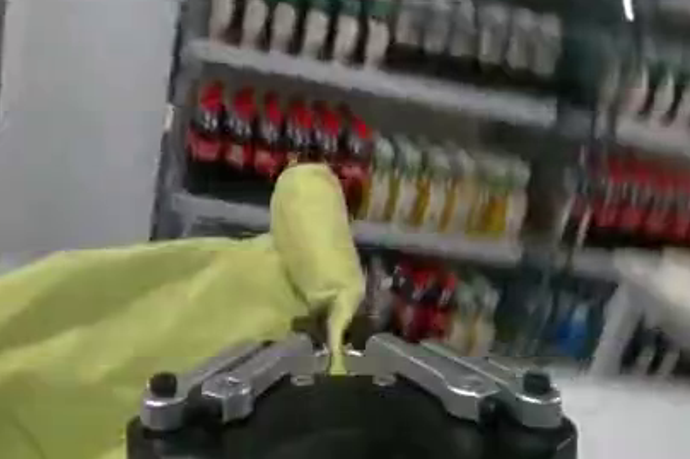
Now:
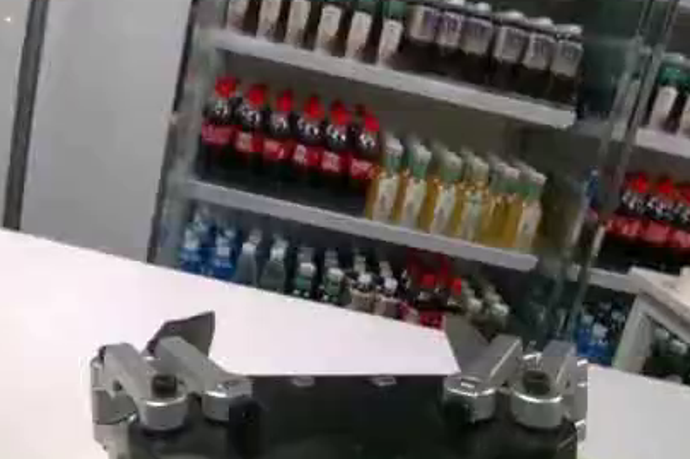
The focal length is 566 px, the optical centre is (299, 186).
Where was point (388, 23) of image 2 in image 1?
[374, 26]
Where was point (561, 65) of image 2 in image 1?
[542, 62]
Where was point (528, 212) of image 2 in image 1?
[514, 206]
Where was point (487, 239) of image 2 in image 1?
[476, 235]
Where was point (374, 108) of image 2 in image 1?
[360, 108]
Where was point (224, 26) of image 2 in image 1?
[207, 37]
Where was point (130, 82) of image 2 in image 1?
[100, 86]
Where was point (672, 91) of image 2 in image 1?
[645, 82]
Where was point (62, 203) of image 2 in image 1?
[36, 214]
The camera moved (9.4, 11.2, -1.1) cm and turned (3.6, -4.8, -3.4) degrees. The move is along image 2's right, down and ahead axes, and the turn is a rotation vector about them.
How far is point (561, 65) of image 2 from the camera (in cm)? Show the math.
Match in image 1: (542, 62)
Lens distortion: small
Corrected for the turn = (542, 62) rotated by (-3.6, 4.8, 3.4) degrees = (603, 111)
Parallax in y = 111 − 65 = 46 px
Pixels from centre = 111 − 186 = -75 px
Depth = (focal length × move down − pixels from centre × move ahead) / parallax = (566 × 11.2 − (-75) × (-1.1)) / 46 = (6339.2 − 82.5) / 46 = 6256.7 / 46 = 136.0 cm
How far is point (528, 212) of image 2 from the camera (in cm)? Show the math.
Match in image 1: (514, 206)
Lens distortion: small
Corrected for the turn = (514, 206) rotated by (-3.6, 4.8, 3.4) degrees = (569, 258)
Parallax in y = 258 − 212 = 46 px
Pixels from centre = 258 − 186 = 72 px
Depth = (focal length × move down − pixels from centre × move ahead) / parallax = (566 × 11.2 − 72 × (-1.1)) / 46 = (6339.2 − (-79.2)) / 46 = 6418.4 / 46 = 139.5 cm
